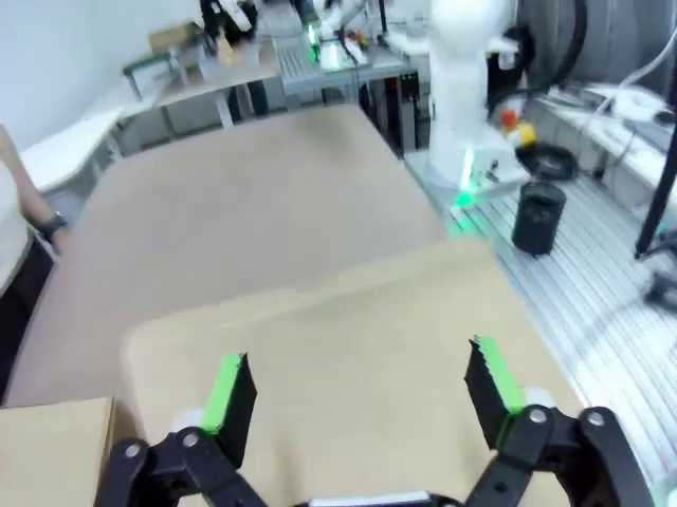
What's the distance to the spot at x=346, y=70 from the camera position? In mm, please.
Around 1527 mm

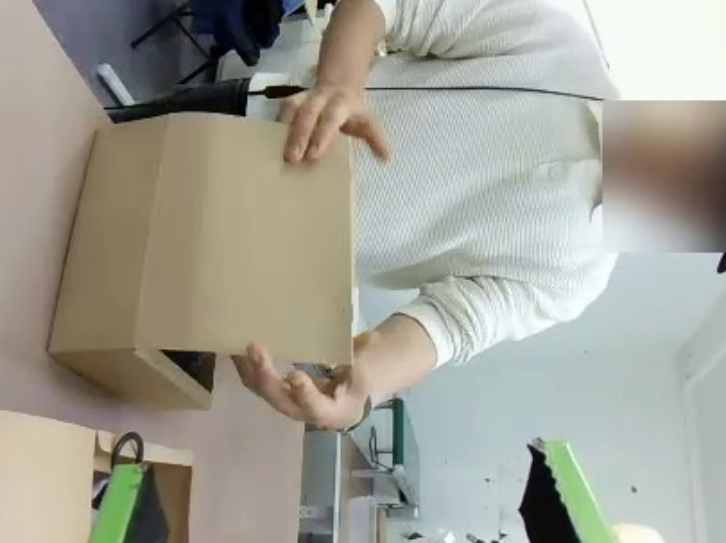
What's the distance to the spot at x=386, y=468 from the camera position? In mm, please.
Around 2384 mm

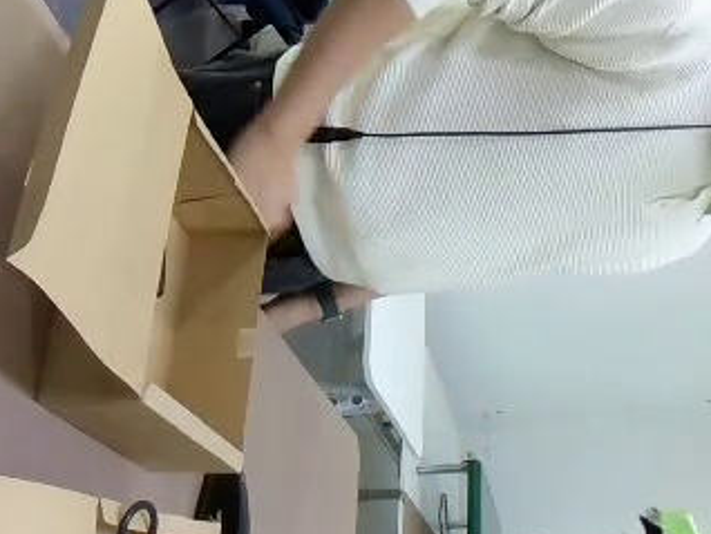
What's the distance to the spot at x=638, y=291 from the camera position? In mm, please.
Around 3189 mm

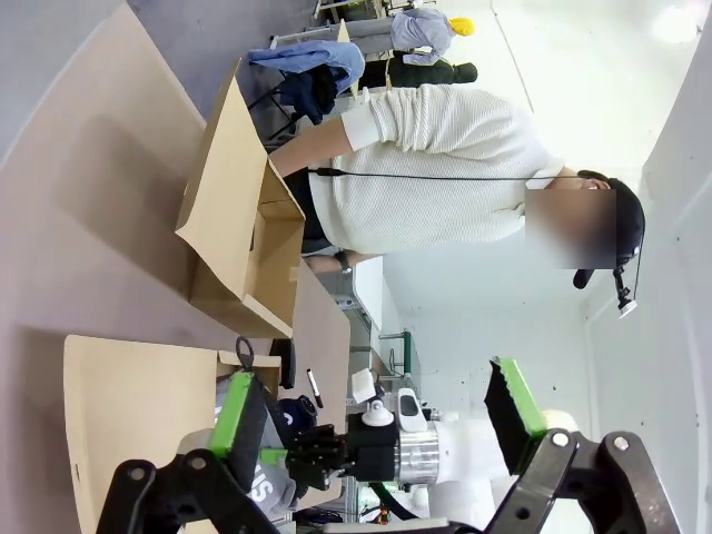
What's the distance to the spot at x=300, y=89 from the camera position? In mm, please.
Around 2253 mm

